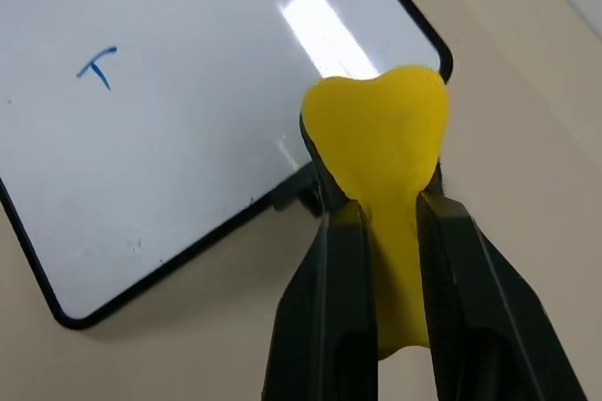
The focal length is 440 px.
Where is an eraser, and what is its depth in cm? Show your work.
Location: (381, 140)
Opposite edges: (371, 79), (412, 344)
Size in the image = √((412 − 371)² + (344 − 79)²) = 268 px
Real size ≈ 6.1 cm
Distance from the camera = focal length × real size ÷ size in the image = 440 × 6.1 ÷ 268 = 10.0 cm
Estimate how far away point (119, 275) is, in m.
0.19
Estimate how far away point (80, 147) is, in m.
0.20
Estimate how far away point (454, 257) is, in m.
0.07
